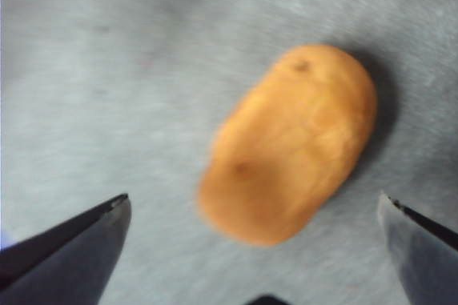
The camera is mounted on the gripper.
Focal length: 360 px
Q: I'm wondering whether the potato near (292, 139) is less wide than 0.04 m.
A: no
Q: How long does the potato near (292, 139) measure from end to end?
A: 0.090 m
